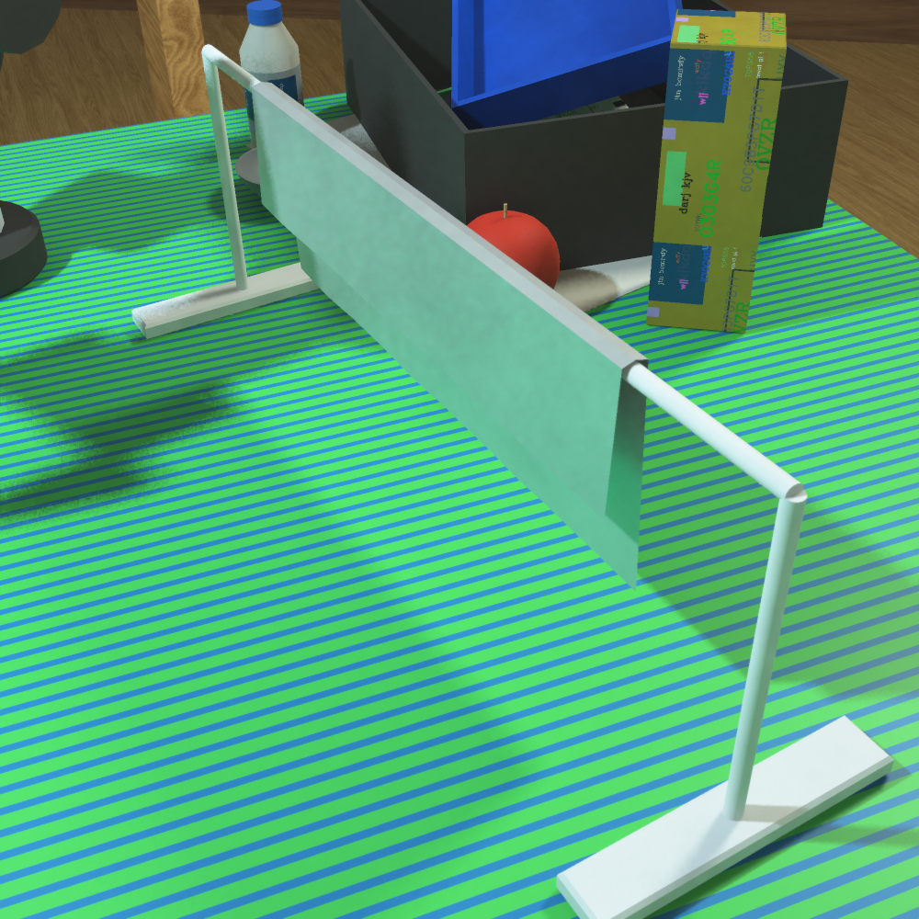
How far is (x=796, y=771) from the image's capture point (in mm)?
525

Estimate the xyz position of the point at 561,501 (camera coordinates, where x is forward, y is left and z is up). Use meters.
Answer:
(0.577, -0.049, -0.020)

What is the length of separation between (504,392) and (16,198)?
66.7 centimetres

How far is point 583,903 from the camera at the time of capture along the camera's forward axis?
47.7cm

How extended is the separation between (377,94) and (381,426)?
43.1 cm

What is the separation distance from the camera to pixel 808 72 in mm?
934

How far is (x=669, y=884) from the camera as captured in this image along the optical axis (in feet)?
1.581

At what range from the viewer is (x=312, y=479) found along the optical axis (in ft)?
2.350

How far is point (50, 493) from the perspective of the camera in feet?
2.332

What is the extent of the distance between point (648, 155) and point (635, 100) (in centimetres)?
33.5

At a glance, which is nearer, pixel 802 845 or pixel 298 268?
pixel 802 845

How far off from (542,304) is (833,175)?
247.2cm

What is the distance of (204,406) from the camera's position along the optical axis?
78.0 cm

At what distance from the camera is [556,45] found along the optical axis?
0.976m

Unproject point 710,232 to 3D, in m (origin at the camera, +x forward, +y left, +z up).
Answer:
(0.797, -0.167, 0.150)

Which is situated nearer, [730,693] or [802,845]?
[802,845]

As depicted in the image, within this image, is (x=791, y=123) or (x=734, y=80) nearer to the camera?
(x=734, y=80)
